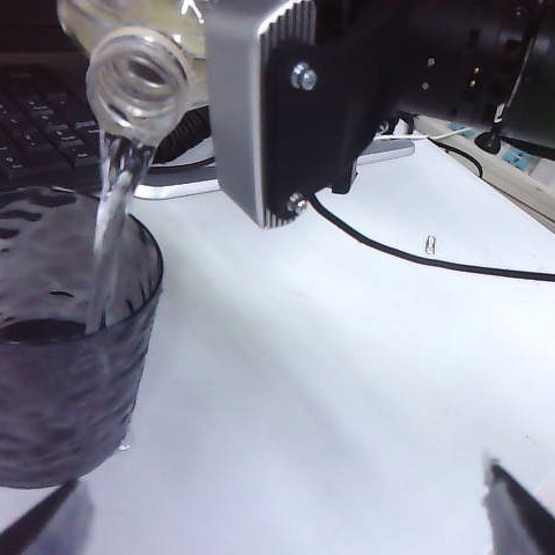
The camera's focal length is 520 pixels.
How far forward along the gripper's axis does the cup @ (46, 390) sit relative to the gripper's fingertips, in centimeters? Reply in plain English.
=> Moving straight along its axis, the tool tip reaches the level of the cup @ (46, 390) after 6.6 cm.
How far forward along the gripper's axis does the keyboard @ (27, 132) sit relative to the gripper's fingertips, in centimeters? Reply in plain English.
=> Moving straight along its axis, the tool tip reaches the level of the keyboard @ (27, 132) after 26.4 cm.
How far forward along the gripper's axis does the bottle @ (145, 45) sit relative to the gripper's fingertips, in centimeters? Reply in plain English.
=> Moving straight along its axis, the tool tip reaches the level of the bottle @ (145, 45) after 9.3 cm.
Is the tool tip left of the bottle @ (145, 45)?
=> no
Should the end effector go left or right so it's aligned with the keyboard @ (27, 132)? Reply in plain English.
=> The keyboard @ (27, 132) lies to the gripper's left.
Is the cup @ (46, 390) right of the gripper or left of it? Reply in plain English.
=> To center on the cup @ (46, 390), the arm must translate left.
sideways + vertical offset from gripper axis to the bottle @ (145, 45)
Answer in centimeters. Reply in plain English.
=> The sideways and vertical offset from the gripper's axis to the bottle @ (145, 45) is 4.4 cm to the left and 6.5 cm up.
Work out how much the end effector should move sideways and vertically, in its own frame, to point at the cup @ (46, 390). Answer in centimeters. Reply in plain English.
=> To center the cup @ (46, 390) on the tool axis, the gripper moves 8.5 cm to the left and 3.5 cm down.
